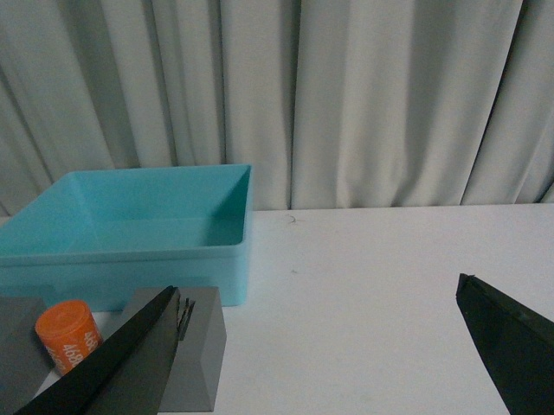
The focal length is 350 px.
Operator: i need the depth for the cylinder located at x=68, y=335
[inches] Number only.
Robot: 12.4
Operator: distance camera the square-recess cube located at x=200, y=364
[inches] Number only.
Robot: 11.3
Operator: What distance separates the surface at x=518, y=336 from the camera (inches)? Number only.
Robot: 3.1
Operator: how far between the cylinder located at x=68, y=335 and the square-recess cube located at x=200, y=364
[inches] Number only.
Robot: 5.2
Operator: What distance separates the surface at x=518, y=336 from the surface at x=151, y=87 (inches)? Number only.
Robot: 21.7
